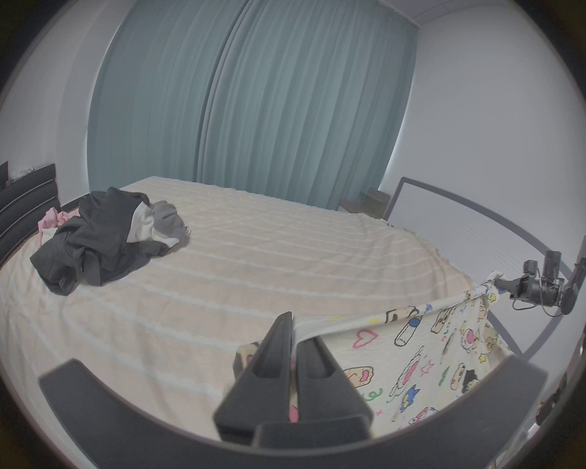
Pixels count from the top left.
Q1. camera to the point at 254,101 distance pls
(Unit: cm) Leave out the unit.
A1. 101.0

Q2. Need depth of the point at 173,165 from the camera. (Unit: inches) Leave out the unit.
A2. 45.2

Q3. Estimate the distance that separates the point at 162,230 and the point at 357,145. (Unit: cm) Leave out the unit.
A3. 160.1

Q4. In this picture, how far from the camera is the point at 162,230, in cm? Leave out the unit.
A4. 33.0

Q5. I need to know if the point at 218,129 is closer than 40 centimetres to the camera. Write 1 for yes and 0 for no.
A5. 0

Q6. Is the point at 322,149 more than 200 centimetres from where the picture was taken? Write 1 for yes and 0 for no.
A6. 0

